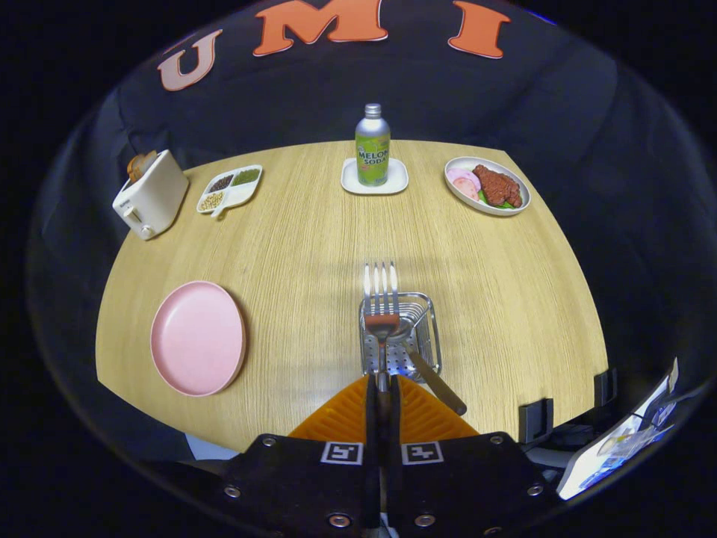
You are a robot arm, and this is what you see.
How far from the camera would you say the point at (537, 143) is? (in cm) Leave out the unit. 53.5
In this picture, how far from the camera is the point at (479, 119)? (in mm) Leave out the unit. 536
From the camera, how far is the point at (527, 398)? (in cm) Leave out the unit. 22.7
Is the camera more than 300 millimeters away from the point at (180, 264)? yes
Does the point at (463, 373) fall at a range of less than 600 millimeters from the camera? yes
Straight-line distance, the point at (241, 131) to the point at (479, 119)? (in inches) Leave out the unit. 29.6
